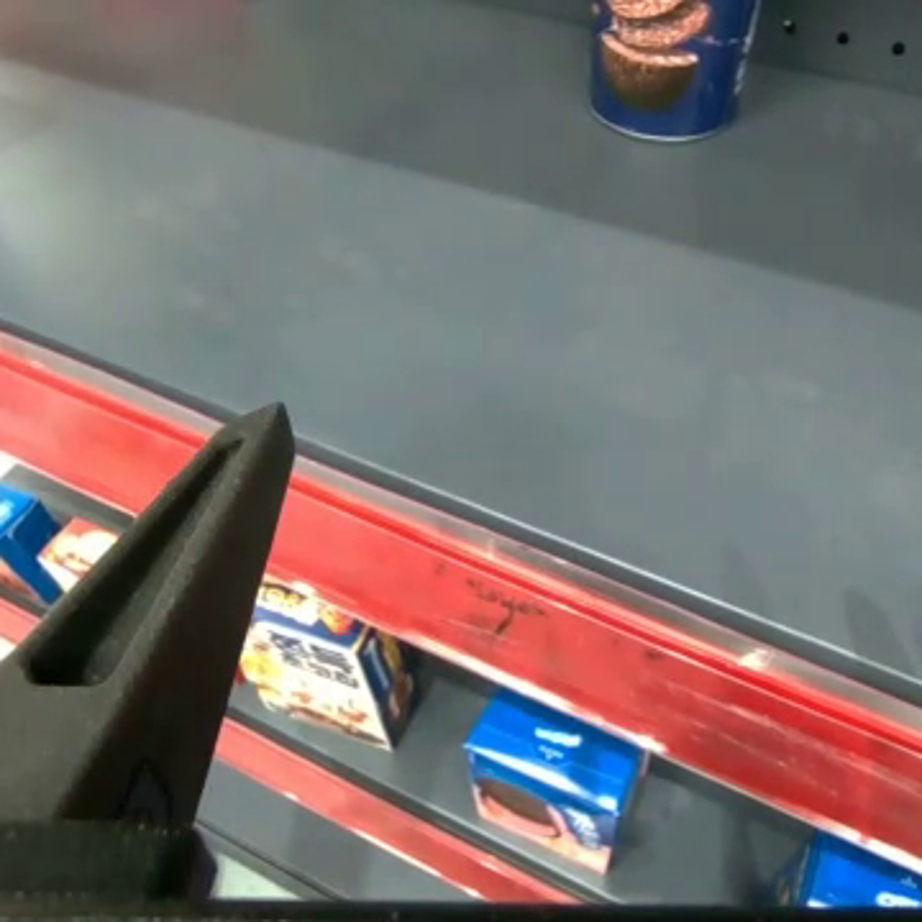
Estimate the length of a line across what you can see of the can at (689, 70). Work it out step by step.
Actual size ~ 6.8 cm
Edges: (592, 70), (744, 70)
Size in pixels = 744 - 592 = 152 px
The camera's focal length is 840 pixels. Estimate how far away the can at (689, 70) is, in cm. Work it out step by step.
Distance from the camera = focal length * actual size / size in pixels = 840 * 6.8 / 152 = 37.6 cm
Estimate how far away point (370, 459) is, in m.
0.276
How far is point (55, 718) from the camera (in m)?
0.072
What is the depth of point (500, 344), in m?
0.311
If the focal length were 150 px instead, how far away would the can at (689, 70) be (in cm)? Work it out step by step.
Distance from the camera = focal length * actual size / size in pixels = 150 * 6.8 / 152 = 6.7 cm
